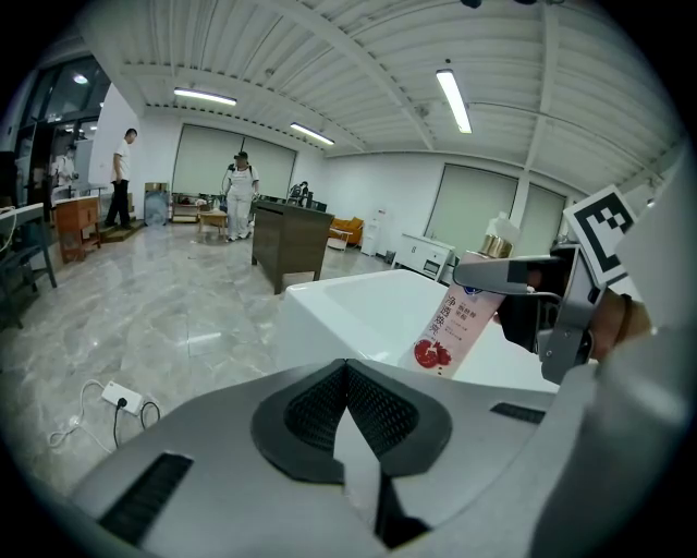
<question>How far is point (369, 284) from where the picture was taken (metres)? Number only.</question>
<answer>0.59</answer>
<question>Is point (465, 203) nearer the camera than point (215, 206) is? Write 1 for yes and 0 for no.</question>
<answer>1</answer>
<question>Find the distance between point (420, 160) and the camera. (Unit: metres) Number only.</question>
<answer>2.98</answer>
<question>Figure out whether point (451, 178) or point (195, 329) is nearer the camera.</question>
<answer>point (195, 329)</answer>
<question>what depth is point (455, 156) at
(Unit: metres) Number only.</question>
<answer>2.49</answer>
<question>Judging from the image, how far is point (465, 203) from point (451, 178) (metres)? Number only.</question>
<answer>0.62</answer>
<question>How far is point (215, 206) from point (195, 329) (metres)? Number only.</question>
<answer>4.30</answer>
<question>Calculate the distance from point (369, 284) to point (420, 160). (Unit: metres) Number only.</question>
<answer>3.98</answer>
